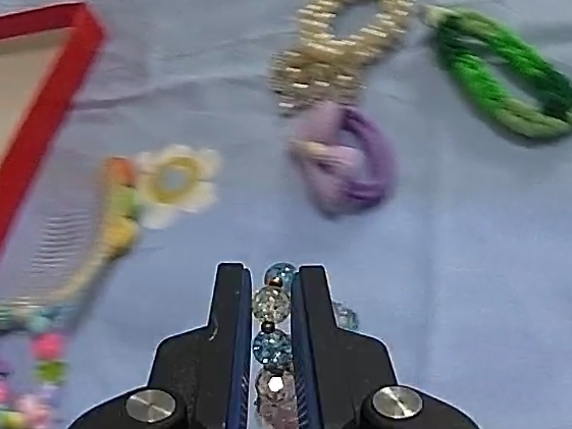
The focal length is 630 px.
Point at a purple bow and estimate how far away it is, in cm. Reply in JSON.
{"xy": [349, 177], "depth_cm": 23.1}
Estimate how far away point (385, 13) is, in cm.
29.2
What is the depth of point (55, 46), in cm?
39.0
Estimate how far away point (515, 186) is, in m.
0.22
